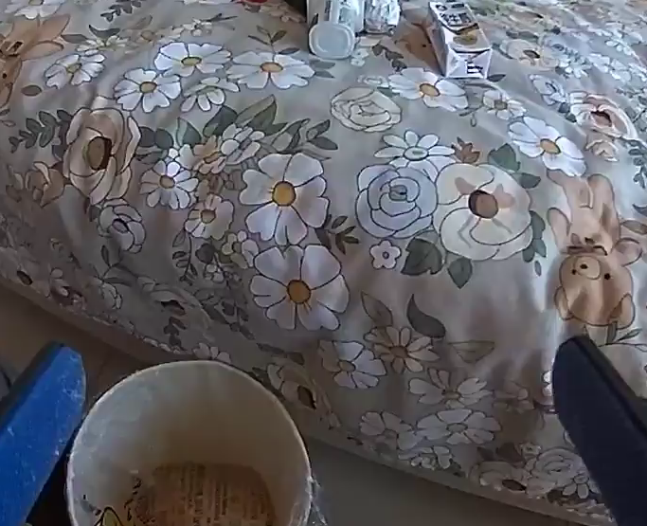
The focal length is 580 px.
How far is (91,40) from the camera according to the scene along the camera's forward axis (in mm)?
561

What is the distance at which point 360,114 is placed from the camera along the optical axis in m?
0.492

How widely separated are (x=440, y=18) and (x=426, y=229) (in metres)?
0.304

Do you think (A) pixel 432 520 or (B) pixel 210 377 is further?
(A) pixel 432 520

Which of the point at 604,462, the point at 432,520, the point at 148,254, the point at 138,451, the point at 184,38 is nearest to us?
the point at 604,462

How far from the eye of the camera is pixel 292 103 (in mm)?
493

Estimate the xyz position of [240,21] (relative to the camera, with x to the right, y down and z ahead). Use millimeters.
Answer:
(-94, -268, 607)

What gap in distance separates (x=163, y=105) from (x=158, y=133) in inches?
1.20

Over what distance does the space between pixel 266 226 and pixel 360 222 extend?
0.074m

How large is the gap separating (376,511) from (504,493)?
11.22 inches

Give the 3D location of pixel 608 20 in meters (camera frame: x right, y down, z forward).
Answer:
(0.441, -0.358, 0.758)

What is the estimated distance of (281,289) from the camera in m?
0.466

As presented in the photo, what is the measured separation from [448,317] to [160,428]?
421mm

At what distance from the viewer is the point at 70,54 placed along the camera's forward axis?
0.534 m

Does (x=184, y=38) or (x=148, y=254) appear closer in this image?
(x=148, y=254)

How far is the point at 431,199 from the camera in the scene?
44.0 centimetres

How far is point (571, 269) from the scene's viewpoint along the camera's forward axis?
42.5cm

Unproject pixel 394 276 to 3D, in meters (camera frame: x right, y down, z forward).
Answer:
(0.053, 0.010, 0.431)

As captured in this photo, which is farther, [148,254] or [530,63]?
[530,63]

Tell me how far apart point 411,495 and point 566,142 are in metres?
0.556

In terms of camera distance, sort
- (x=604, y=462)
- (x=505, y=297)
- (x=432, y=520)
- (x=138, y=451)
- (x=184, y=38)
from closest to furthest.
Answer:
(x=604, y=462) → (x=505, y=297) → (x=184, y=38) → (x=138, y=451) → (x=432, y=520)

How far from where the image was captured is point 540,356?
0.415 m

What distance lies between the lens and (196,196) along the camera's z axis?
472mm
